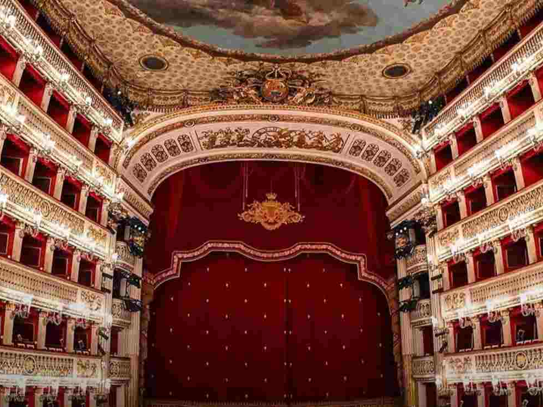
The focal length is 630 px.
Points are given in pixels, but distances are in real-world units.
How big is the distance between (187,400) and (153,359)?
181cm

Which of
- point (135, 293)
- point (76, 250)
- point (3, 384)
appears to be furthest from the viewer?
point (135, 293)

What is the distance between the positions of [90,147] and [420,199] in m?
10.6

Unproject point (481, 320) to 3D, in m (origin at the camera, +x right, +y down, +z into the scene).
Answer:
(5.74, 3.22, 17.07)

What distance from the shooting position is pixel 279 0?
1734cm

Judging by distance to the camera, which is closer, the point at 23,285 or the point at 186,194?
the point at 23,285

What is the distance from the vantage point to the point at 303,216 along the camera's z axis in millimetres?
23632

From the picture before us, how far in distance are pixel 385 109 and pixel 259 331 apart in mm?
9063

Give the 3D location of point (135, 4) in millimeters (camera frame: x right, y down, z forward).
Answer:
(-3691, -5421, 17199)

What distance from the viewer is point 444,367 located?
17904 mm

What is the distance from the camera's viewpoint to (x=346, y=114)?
21454mm

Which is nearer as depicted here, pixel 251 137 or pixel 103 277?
pixel 103 277

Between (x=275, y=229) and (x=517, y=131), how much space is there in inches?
386

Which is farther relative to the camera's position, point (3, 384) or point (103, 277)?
point (103, 277)

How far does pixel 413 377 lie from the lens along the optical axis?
20274 mm

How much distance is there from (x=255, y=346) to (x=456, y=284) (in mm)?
7412

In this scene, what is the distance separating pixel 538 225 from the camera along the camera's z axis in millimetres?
15507

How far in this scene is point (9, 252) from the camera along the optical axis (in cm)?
1488

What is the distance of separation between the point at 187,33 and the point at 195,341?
409 inches

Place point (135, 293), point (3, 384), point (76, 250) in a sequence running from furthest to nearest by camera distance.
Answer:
1. point (135, 293)
2. point (76, 250)
3. point (3, 384)

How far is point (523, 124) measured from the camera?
16.3 metres

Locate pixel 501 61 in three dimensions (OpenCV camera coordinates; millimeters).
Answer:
(6366, -3936, 17242)

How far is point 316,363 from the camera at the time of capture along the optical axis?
22091mm
